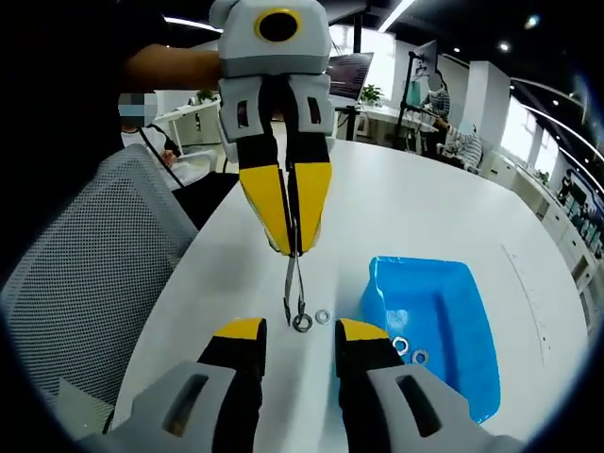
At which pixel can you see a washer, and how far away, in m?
(302,323), 0.173 m

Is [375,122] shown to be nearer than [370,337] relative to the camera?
No

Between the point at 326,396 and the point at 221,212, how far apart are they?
0.913ft

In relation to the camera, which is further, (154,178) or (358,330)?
(154,178)

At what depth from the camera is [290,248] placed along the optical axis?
98 millimetres

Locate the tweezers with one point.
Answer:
[289, 283]

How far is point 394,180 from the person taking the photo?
415 millimetres

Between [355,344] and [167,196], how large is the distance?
0.266m

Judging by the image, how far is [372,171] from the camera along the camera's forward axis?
441 millimetres

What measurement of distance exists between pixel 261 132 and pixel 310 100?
4.4 centimetres

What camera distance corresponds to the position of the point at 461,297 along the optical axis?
0.155m

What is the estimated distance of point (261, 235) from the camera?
0.850 ft

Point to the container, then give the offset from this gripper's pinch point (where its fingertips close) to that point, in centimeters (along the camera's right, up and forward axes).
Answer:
[453, 311], offset (16.1, -2.7, 3.5)

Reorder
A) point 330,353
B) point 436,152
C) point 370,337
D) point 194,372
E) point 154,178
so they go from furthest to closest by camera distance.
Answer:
point 436,152
point 154,178
point 330,353
point 370,337
point 194,372

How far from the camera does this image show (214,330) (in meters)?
0.157

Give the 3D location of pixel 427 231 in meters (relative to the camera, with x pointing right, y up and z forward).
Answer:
(0.205, -0.001, 0.283)

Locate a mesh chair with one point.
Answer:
(95, 274)

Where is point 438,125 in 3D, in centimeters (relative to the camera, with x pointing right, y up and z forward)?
(154.8, 120.6, 166.8)

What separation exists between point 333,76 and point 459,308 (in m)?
0.964

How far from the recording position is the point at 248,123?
0.103 m

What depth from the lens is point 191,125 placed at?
9.199ft
